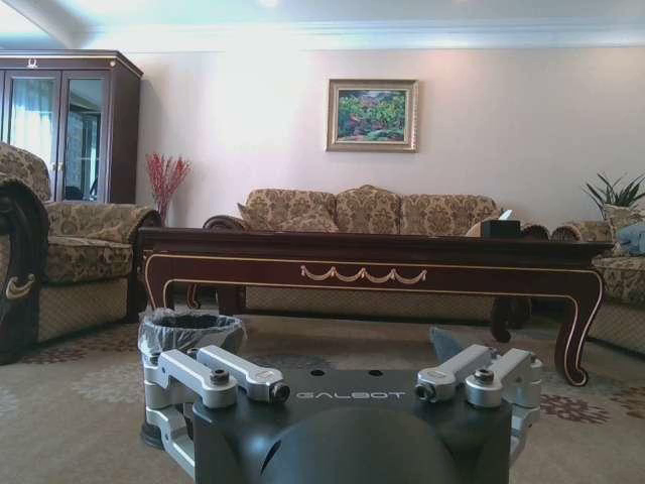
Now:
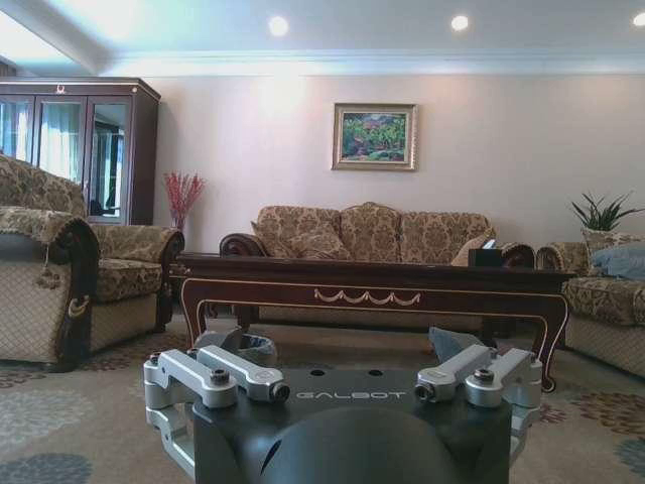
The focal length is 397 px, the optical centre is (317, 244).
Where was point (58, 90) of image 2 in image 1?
[30, 64]
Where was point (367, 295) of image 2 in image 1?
[363, 273]
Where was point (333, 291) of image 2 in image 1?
[323, 268]
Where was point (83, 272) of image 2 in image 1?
[26, 246]
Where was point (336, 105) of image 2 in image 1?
[330, 81]
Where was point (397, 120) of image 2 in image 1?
[397, 97]
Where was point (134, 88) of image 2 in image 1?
[112, 61]
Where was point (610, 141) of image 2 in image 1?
[626, 118]
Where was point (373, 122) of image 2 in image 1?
[371, 100]
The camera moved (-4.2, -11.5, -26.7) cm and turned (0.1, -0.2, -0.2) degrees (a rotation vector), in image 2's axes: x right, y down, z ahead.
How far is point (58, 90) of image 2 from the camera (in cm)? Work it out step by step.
Same point in image 1: (30, 64)
Lens distortion: small
Without the rotation = (30, 64) rotated by (-0.1, 0.2, 0.2) degrees = (33, 64)
Shift in y = 64 − 90 = -26 px
Pixels from centre = 64 − 244 = -180 px
Depth = (focal length × move down − pixels from centre × move ahead) / shift = (397 × (-11.5) − (-180) × (-26.7)) / (-26) = (-4565.5 − 4806) / (-26) = -9371.5 / (-26) = 360.4 cm
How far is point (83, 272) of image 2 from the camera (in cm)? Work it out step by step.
Same point in image 1: (26, 246)
Lens distortion: small
Without the rotation = (26, 246) rotated by (-0.1, 0.2, 0.2) degrees = (28, 246)
Shift in x = 28 − 83 = -55 px
Pixels from centre = 28 − 317 = -289 px
Depth = (focal length × move right − pixels from centre × move ahead) / shift = (397 × (-4.2) − (-289) × (-26.7)) / (-55) = (-1667.4 − 7716.3) / (-55) = -9383.7 / (-55) = 170.6 cm
